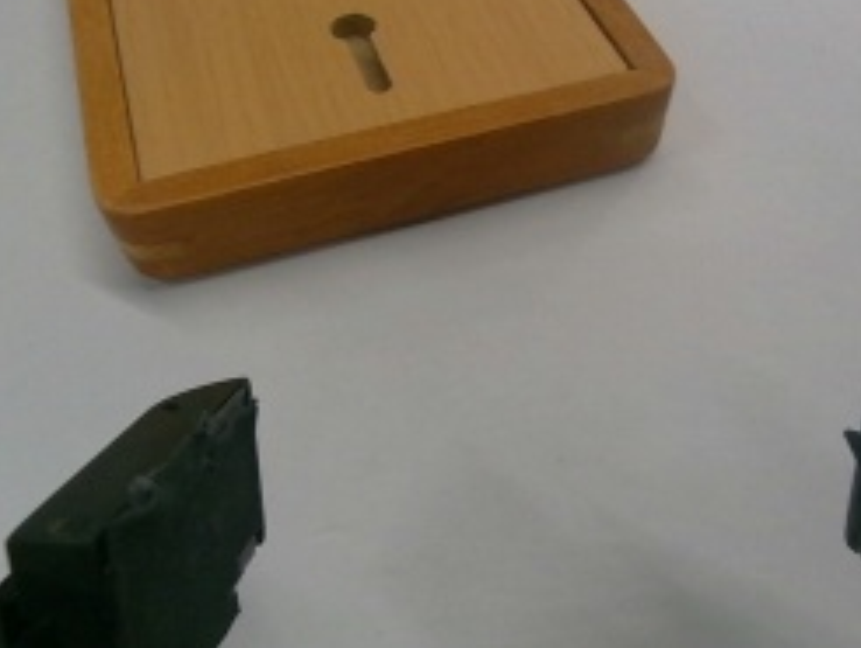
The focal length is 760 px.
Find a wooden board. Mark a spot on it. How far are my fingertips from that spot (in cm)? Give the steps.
Where the fingertips would meet: at (548, 422), depth ≈ 11.2 cm
Wooden board: at (302, 82), depth ≈ 15.9 cm
Forward = object depth - fingertip depth = 15.9 - 11.2 = 4.7 cm
Right of the fingertips ≈ -4.8 cm
Down from the fingertips ≈ -6.8 cm
Distance = sqrt(forward^2 + right^2 + down^2) = sqrt(4.7^2 + (-4.8)^2 + (-6.8)^2) = 9.6 cm
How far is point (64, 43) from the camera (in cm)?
19.8
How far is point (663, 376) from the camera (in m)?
0.149
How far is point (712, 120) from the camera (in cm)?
18.6
